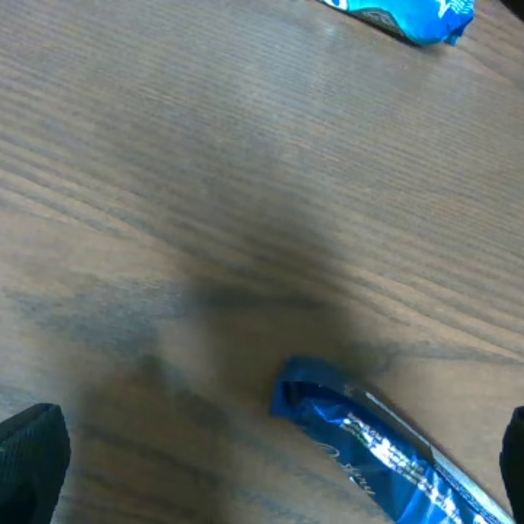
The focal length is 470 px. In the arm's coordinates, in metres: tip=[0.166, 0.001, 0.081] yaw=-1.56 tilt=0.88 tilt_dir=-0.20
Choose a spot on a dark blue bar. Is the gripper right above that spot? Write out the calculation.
Dark blue bar: pixel (396, 459)
Where the gripper would land: (217, 444)
Error right in the image ≈ 0.063 m
Error up in the image ≈ -0.005 m
Image right, in the arm's axes = (cos(yaw), sin(yaw)) = (cos(-1.56), sin(-1.56)) = (0.011, -1.000)
Image up, in the arm's axes = (-sin(yaw), cos(yaw)) = (1.000, 0.011)
Move = error right * image right + error up * image up = 0.063 * (0.011, -1.000) + (-0.005) * (1.000, 0.011) = (-0.004, -0.063) m
New position = tip + move = (0.166, 0.001) + (-0.004, -0.063) = (0.162, -0.062) m
Length of the move = sqrt((-0.004)^2 + (-0.063)^2) = 0.063 m
Lined up (within 0.02 m)? 0.063 >= 0.02, so no
